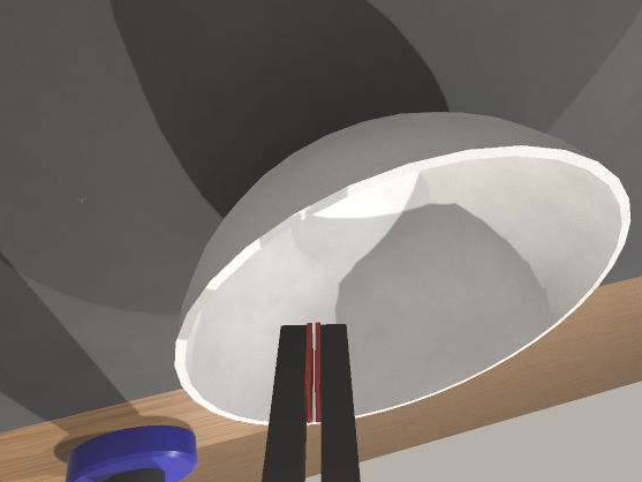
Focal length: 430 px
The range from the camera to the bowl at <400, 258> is 9 inches.
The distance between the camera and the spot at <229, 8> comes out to 5 inches.
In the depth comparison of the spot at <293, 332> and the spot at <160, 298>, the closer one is the spot at <293, 332>.
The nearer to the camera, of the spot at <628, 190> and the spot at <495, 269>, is the spot at <495, 269>.
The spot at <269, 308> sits 8 inches from the camera.
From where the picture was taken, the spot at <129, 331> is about 9 inches away.
